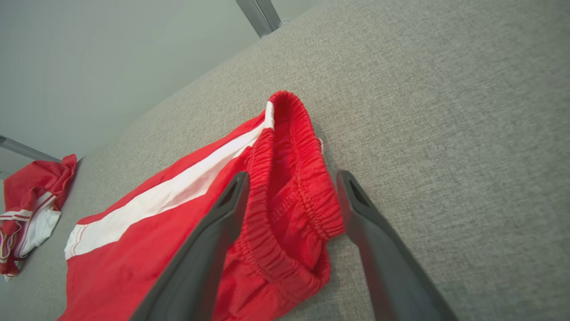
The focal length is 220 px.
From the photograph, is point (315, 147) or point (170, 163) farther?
point (170, 163)

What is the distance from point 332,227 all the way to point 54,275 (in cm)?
36.3

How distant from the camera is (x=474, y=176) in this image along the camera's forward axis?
11.0 cm

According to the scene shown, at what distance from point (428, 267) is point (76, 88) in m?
0.84

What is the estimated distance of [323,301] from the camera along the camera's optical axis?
117 mm

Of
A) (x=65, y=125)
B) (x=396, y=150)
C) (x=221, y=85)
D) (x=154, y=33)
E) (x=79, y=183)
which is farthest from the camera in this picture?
(x=65, y=125)

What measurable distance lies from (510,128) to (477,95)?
26 millimetres

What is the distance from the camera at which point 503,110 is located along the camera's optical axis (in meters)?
0.12

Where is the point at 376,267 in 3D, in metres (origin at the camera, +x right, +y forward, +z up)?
(0.028, 0.066, -0.033)

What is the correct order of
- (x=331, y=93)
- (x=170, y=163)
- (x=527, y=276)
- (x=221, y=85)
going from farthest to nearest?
(x=221, y=85) → (x=170, y=163) → (x=331, y=93) → (x=527, y=276)

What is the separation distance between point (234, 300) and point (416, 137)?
0.470 feet

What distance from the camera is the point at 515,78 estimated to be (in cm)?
12.1

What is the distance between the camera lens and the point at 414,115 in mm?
137

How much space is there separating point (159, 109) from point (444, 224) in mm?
381

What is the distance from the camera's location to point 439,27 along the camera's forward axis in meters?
0.16

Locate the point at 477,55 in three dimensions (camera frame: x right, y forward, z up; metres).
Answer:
(0.124, 0.137, 0.067)

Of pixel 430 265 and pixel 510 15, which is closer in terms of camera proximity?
pixel 430 265

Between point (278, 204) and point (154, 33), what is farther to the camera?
point (154, 33)

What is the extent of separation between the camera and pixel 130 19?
48.1 centimetres

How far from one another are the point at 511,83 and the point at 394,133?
69 millimetres

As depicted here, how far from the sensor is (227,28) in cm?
53.2

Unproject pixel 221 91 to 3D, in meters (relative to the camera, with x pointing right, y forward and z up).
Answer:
(-0.077, 0.266, 0.083)

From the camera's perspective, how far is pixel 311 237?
0.12 metres
